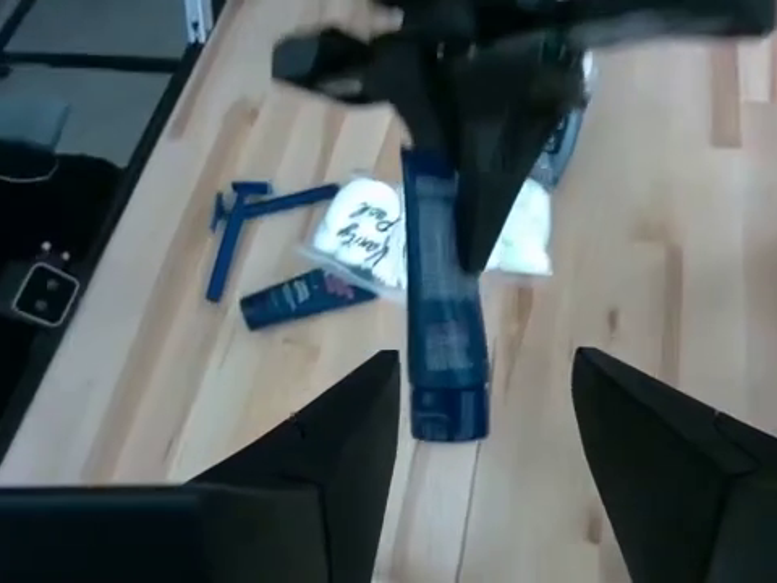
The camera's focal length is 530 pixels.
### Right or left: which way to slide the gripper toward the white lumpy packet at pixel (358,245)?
Left, as far as I can tell.

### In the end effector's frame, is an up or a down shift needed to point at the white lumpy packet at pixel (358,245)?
Move down.

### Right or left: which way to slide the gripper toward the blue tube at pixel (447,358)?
Left, as far as I can tell.

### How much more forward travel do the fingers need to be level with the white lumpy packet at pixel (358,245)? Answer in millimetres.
Looks like 303 millimetres.

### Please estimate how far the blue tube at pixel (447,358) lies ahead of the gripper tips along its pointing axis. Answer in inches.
Something like 2.6 inches.

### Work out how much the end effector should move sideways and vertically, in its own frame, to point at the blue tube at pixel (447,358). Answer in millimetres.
Shift 10 millimetres left and 31 millimetres down.

